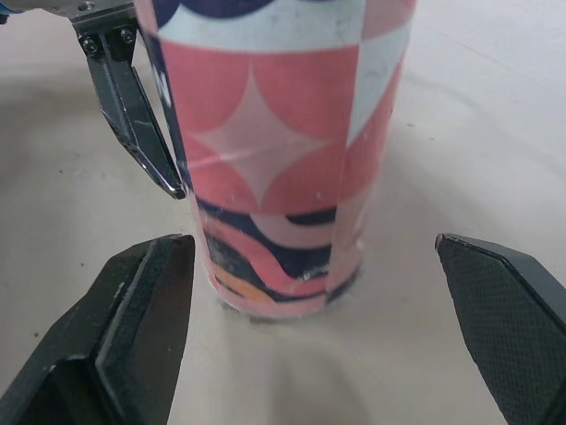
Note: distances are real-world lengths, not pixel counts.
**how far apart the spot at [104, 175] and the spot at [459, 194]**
approx. 16.9 centimeters

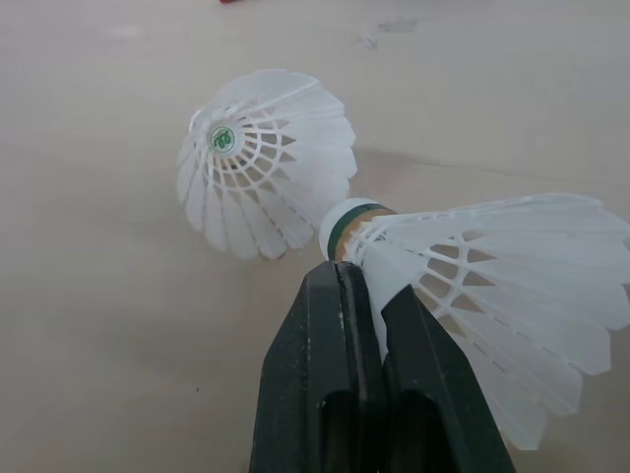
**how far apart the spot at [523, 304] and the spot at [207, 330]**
approx. 8.6 centimeters

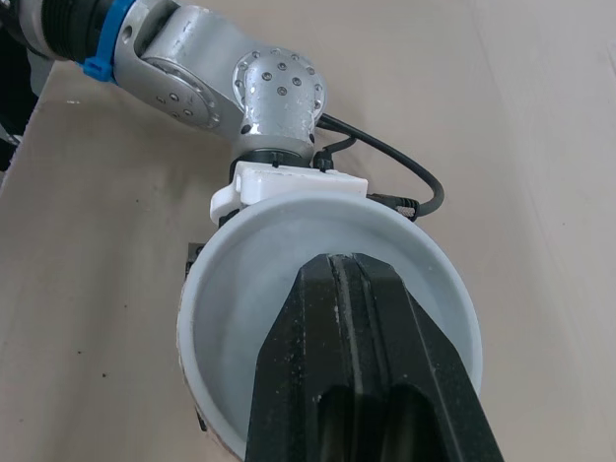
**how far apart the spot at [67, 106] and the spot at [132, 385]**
approx. 18.4 centimeters

